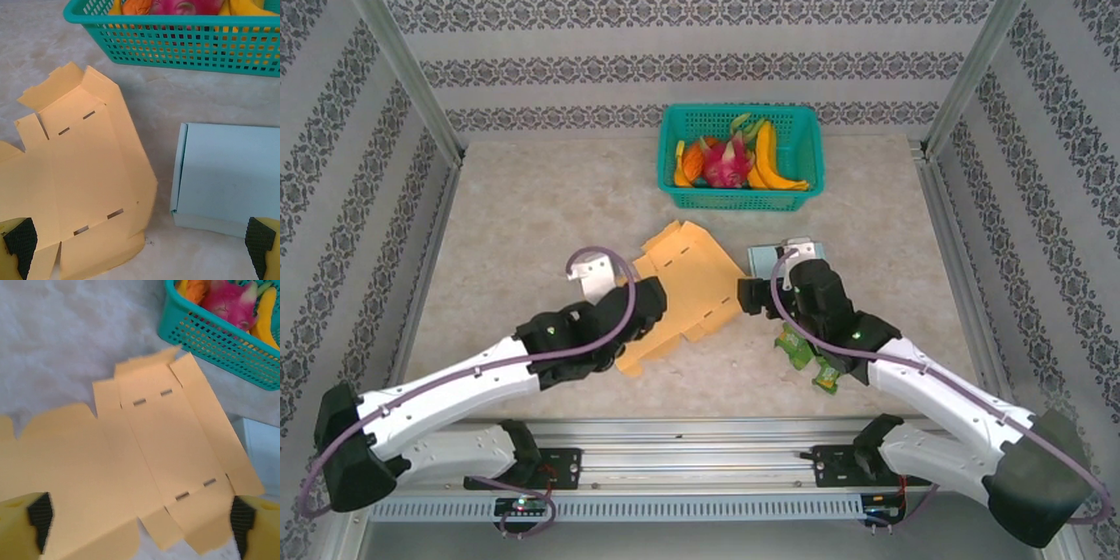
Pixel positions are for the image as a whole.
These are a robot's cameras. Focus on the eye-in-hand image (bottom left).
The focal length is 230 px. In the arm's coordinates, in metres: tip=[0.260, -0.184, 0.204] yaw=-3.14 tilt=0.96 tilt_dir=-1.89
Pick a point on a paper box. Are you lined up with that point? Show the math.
Paper box: at (149, 449)
Spot straight below the gripper: (67, 518)
Error right in the picture ≈ 0.098 m
Error up in the picture ≈ 0.093 m
Picture right, in the arm's axes = (cos(yaw), sin(yaw)) = (cos(-3.14), sin(-3.14)) = (-1.000, -0.002)
Picture up, in the arm's axes = (-sin(yaw), cos(yaw)) = (0.002, -1.000)
Move = error right × picture right + error up × picture up = 0.098 × (-1.000, -0.002) + 0.093 × (0.002, -1.000) = (-0.098, -0.093) m
New position = tip + move = (0.260, -0.184) + (-0.098, -0.093) = (0.162, -0.277) m
Distance to move = √((-0.098)² + (-0.093)²) = 0.135 m
Lined up (within 0.02 m)? 0.135 ≥ 0.02, so no
